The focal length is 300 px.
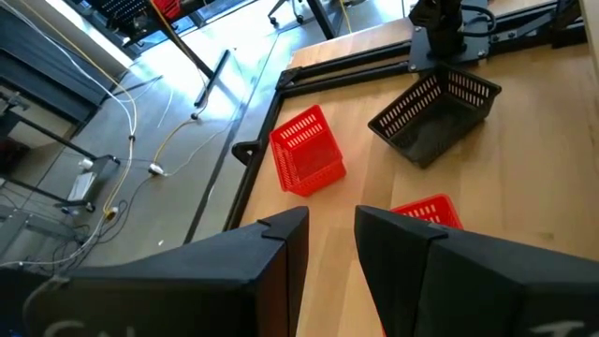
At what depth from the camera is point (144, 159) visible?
2.579m

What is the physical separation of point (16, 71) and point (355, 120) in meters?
4.008

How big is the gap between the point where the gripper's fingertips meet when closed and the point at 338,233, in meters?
0.392

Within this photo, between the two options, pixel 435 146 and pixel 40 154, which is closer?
pixel 435 146

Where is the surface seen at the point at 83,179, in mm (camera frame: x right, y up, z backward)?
(-2043, -89, -2802)

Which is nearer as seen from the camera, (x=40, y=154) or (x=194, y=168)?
(x=194, y=168)

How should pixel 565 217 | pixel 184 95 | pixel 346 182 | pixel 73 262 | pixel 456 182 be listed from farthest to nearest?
pixel 184 95 > pixel 73 262 > pixel 346 182 > pixel 456 182 > pixel 565 217

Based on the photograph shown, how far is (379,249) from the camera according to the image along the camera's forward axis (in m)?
0.082

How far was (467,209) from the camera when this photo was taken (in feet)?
1.335

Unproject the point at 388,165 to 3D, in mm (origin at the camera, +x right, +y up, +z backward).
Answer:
(146, 8, -511)

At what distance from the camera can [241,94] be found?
2391 millimetres

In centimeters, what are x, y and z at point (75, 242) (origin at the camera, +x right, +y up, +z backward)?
(-183.8, -59.2, -242.4)

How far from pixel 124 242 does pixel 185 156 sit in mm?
727

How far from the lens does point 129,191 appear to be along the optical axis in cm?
245.9

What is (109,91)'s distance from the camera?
3.793 meters

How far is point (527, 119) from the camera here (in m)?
0.429

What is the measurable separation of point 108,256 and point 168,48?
2.661 m

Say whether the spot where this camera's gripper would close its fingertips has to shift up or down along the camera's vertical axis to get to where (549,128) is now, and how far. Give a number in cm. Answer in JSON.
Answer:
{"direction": "up", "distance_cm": 7.5}

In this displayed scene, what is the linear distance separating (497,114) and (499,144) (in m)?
0.056

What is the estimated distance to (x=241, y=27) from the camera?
3.039 metres

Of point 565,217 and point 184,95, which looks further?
point 184,95

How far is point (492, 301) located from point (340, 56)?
781 mm

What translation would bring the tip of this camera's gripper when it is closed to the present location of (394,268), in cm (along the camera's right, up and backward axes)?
(1.2, -0.5, 3.7)

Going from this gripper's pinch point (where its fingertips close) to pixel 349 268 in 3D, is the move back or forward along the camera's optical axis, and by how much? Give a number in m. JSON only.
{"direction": "forward", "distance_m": 0.339}

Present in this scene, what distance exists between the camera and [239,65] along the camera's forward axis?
2.724 metres

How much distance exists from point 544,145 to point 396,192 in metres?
0.202

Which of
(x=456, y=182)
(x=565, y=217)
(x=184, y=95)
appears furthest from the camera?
(x=184, y=95)
